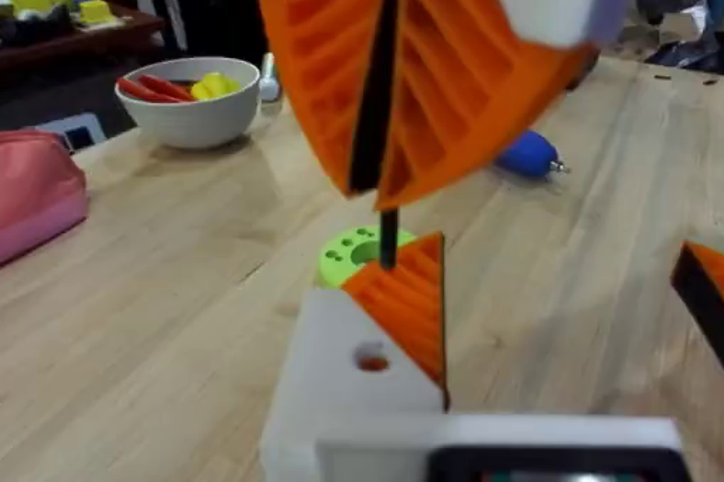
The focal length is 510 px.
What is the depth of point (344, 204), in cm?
51.4
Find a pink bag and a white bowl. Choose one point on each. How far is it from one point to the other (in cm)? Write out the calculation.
Pink bag: at (38, 194), depth ≈ 44.3 cm
White bowl: at (202, 123), depth ≈ 55.1 cm
Difference across the image ≈ 12.5 cm
Depth difference = 55.1 - 44.3 = 10.8 cm
Total distance = √(difference across the image² + depth difference²) = √(12.5² + 10.8²) = 16.5 cm
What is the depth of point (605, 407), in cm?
33.2
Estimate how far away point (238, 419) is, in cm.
31.8
